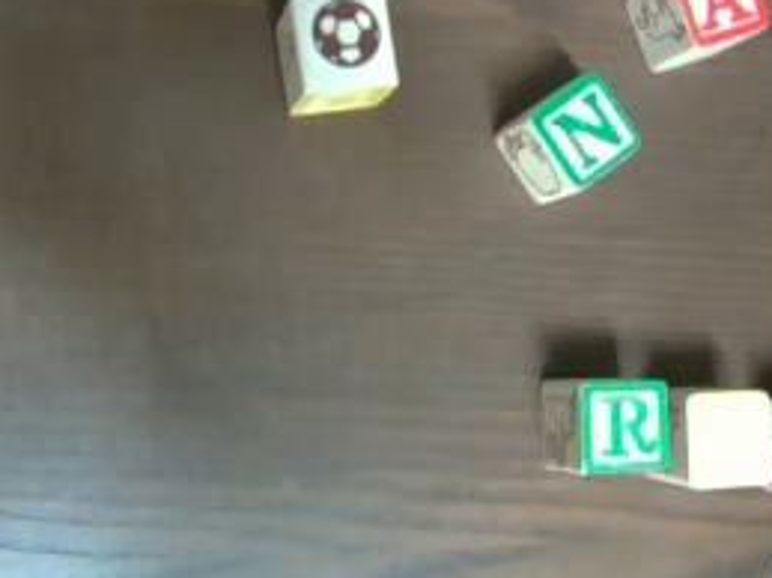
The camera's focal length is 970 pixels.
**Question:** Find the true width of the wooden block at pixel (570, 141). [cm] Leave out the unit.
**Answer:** 3.9

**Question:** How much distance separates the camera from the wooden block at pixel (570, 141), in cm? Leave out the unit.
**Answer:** 30.5

